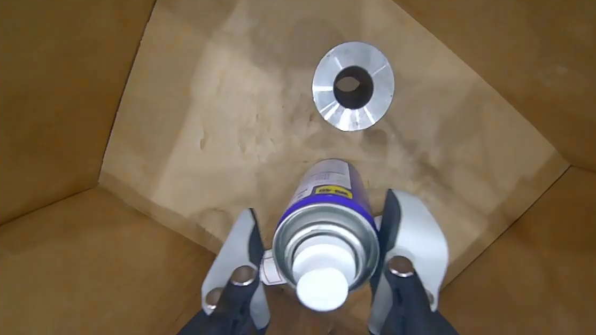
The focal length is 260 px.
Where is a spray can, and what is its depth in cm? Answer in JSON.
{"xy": [326, 248], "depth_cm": 8.5}
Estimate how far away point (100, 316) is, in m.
0.14
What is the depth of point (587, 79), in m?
0.10
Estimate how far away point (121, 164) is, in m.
0.19
